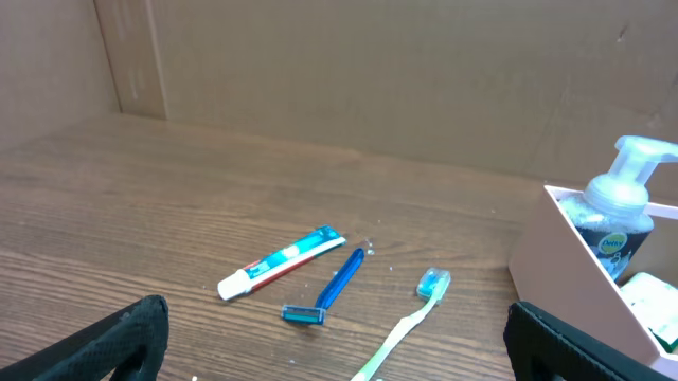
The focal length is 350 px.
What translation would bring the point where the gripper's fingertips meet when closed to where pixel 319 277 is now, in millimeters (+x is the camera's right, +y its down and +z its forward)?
(-20, 50, 241)

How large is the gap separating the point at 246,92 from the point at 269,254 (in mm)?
352

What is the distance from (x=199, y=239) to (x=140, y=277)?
0.068m

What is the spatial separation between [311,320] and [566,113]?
19.85 inches

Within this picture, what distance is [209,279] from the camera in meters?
0.318

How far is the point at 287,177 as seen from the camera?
504 mm

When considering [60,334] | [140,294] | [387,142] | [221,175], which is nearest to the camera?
[60,334]

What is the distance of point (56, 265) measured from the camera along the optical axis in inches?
12.40

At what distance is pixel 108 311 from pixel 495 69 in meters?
0.560

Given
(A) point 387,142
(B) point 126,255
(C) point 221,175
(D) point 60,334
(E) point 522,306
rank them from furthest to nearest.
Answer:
(A) point 387,142 > (C) point 221,175 > (B) point 126,255 > (D) point 60,334 > (E) point 522,306

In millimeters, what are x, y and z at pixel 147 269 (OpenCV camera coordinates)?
(-182, 73, 322)

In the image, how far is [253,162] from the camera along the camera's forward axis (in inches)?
21.03

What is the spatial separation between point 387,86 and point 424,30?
0.097 metres

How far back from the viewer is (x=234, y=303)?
29.8 cm

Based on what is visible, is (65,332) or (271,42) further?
(271,42)

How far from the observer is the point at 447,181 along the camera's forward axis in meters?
0.543

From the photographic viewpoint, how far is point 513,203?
1.647 ft

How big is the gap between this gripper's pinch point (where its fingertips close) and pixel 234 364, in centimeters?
19.7

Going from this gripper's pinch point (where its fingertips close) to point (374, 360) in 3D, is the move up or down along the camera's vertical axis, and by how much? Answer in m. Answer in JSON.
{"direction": "down", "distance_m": 0.095}

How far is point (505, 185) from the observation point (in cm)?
55.2

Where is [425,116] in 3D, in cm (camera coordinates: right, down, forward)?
(13.9, -12.4, 56.9)

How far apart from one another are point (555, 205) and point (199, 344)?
0.315 meters

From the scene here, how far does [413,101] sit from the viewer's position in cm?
55.9

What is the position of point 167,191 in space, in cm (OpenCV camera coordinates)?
(-22.3, -0.1, 44.2)

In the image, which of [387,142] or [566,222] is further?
[387,142]

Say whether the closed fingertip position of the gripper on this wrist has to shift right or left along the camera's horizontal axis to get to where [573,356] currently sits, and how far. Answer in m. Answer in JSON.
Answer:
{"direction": "right", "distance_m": 0.048}

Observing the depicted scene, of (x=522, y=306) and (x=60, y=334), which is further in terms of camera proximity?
(x=60, y=334)
